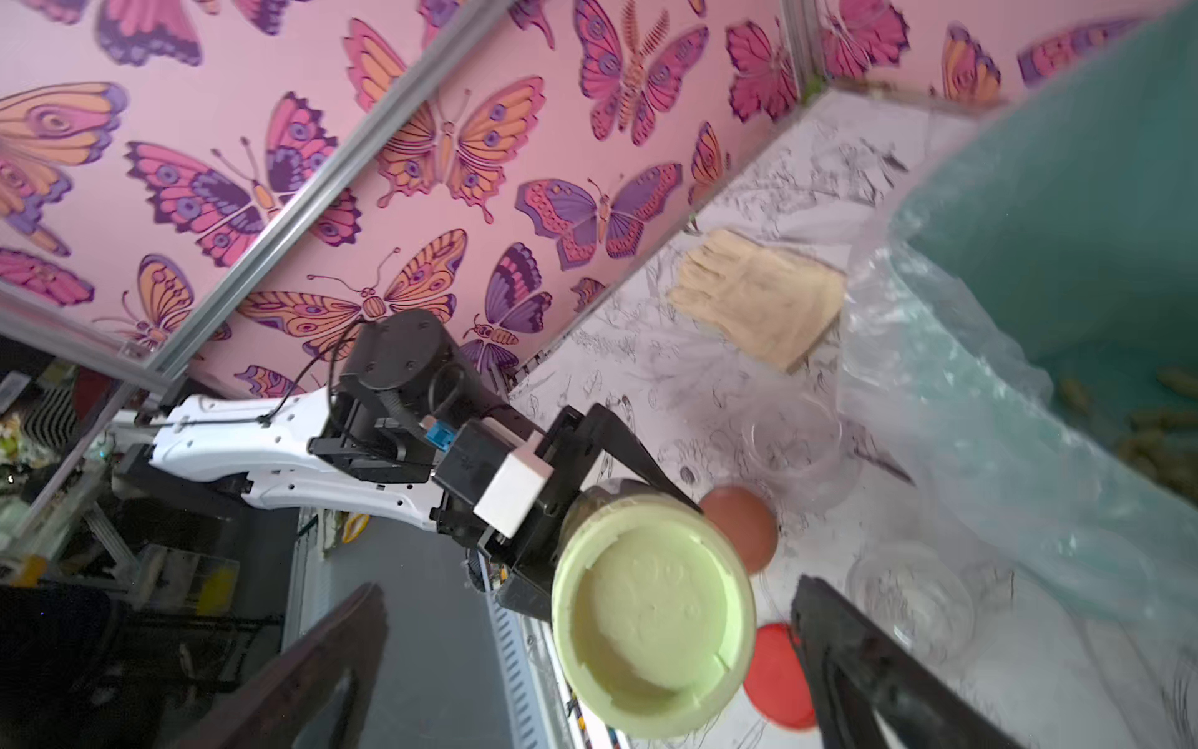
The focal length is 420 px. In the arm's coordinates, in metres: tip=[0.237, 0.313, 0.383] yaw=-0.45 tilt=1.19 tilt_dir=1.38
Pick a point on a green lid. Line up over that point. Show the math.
Green lid: at (655, 612)
Where the gripper would land: (733, 656)
Error right in the picture ≈ -0.026 m
Error up in the picture ≈ 0.014 m
Picture right, in the arm's axes = (cos(yaw), sin(yaw)) = (cos(-0.45), sin(-0.45)) = (0.900, -0.435)
Picture up, in the arm's axes = (-sin(yaw), cos(yaw)) = (0.435, 0.900)
Move = error right × picture right + error up × picture up = -0.026 × (0.900, -0.435) + 0.014 × (0.435, 0.900) = (-0.017, 0.024) m
Target = tip + move = (0.237, 0.313) + (-0.017, 0.024) = (0.220, 0.337) m
Length of the move = √((-0.017)² + 0.024²) = 0.029 m
Lined up before the move (within 0.02 m)? 0.029 ≥ 0.02, so no
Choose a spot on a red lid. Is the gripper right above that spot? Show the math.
Red lid: at (775, 682)
Where the gripper would land: (733, 656)
Error right in the picture ≈ -0.037 m (measured parallel to the ground, though from here the point appears right of the landing spot)
Error up in the picture ≈ 0.005 m (measured parallel to the ground, though from here the point appears below the landing spot)
Picture right, in the arm's axes = (cos(yaw), sin(yaw)) = (cos(-0.45), sin(-0.45)) = (0.900, -0.435)
Picture up, in the arm's axes = (-sin(yaw), cos(yaw)) = (0.435, 0.900)
Move = error right × picture right + error up × picture up = -0.037 × (0.900, -0.435) + 0.005 × (0.435, 0.900) = (-0.031, 0.021) m
Target = tip + move = (0.237, 0.313) + (-0.031, 0.021) = (0.206, 0.334) m
Length of the move = √((-0.031)² + 0.021²) = 0.037 m
Lined up (within 0.02 m)? 0.037 ≥ 0.02, so no
